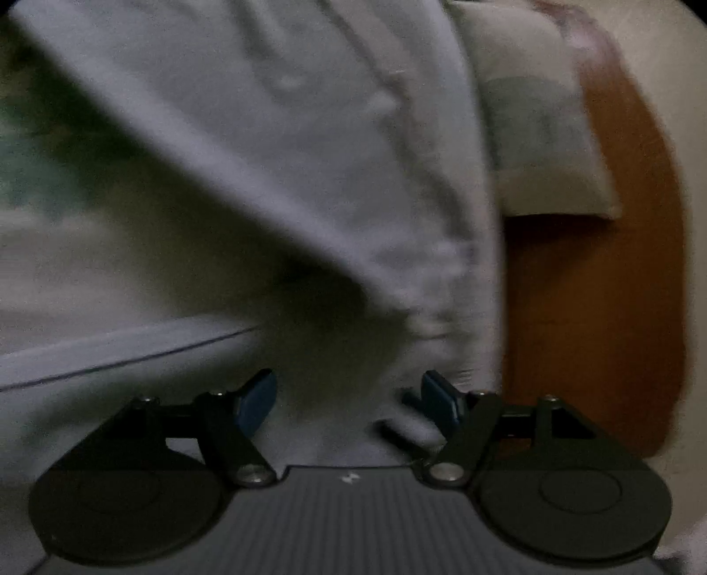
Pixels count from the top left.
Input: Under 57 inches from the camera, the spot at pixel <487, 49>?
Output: Yes.
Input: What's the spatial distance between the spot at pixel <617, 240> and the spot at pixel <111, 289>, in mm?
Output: 988 millimeters.
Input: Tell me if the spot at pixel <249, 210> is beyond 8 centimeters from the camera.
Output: Yes.
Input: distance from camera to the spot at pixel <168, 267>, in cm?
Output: 12.3 centimeters.
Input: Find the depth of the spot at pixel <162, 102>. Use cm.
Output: 11.1 centimeters.
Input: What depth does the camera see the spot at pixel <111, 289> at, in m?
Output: 0.103 meters.
